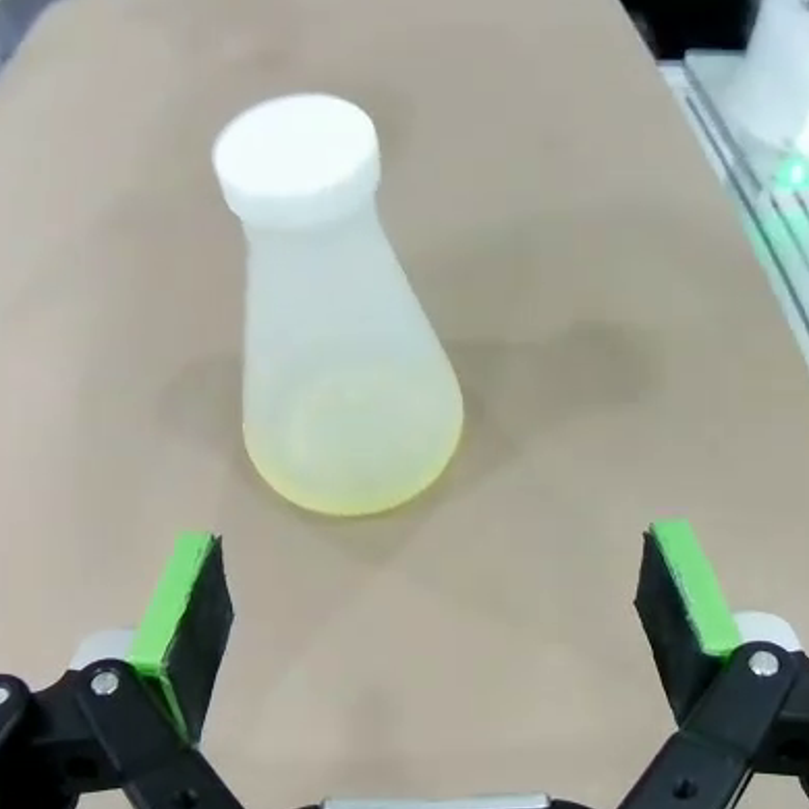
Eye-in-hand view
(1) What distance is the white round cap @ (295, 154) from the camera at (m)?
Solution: ~0.222m
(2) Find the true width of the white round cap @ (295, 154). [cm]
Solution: ~5.0cm
